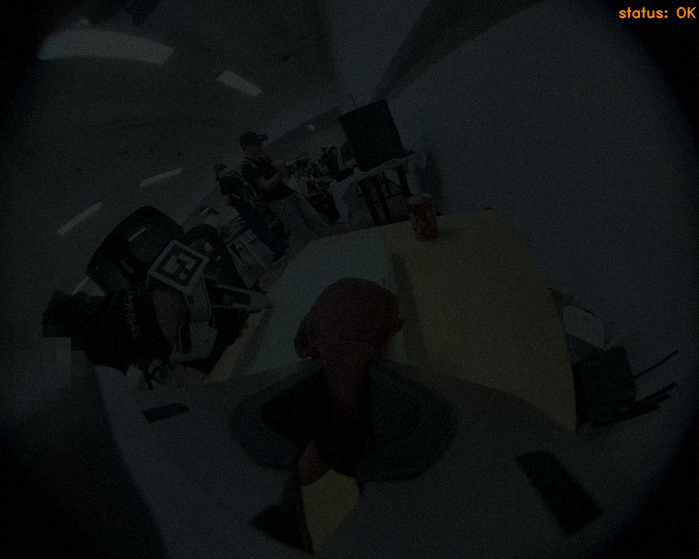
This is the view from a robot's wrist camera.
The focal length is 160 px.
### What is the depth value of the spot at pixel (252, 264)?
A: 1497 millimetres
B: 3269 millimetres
B

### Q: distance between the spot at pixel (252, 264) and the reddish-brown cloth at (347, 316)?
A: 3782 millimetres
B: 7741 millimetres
A

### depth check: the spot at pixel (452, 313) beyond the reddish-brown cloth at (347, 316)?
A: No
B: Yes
B

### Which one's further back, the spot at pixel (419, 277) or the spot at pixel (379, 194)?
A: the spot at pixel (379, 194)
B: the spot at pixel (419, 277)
A

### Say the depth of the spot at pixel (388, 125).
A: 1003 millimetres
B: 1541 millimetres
A

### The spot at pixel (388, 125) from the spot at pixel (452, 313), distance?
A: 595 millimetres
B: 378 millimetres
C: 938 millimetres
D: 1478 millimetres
D

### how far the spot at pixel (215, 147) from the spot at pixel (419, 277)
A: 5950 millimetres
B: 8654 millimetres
A

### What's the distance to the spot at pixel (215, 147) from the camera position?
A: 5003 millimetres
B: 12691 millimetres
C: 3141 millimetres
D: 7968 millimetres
C

